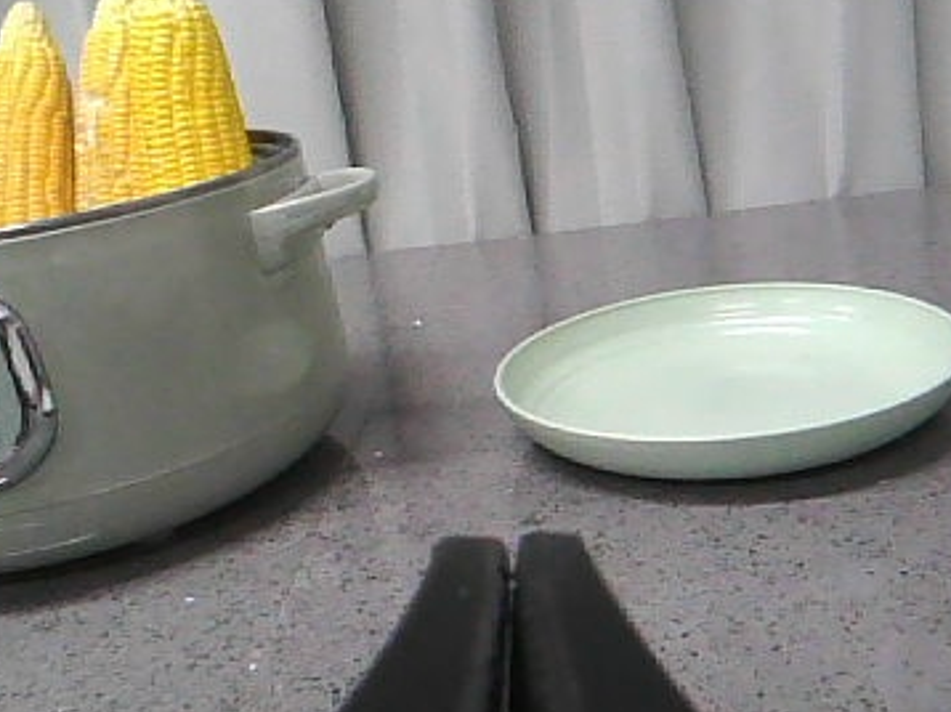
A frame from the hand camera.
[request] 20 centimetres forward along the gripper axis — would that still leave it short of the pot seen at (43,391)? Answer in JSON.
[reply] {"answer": true}
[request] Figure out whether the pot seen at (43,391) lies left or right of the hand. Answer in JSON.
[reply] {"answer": "left"}
